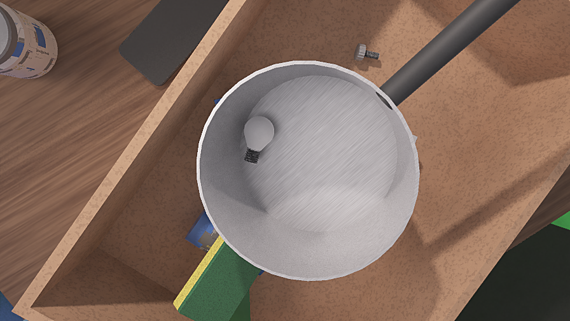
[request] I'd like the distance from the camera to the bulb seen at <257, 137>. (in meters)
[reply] The image puts the bulb seen at <257, 137> at a depth of 0.401 m.
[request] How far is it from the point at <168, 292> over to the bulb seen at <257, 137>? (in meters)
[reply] The straight-line distance between the point at <168, 292> and the bulb seen at <257, 137> is 0.291 m.
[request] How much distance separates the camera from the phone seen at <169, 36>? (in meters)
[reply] Seen from the camera, the phone seen at <169, 36> lies at a depth of 0.490 m.
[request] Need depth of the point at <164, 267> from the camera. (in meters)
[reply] The point at <164, 267> is at a depth of 0.530 m.
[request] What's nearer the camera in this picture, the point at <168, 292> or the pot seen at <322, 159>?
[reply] Comparing the point at <168, 292> with the pot seen at <322, 159>, the nearer to the camera is the pot seen at <322, 159>.
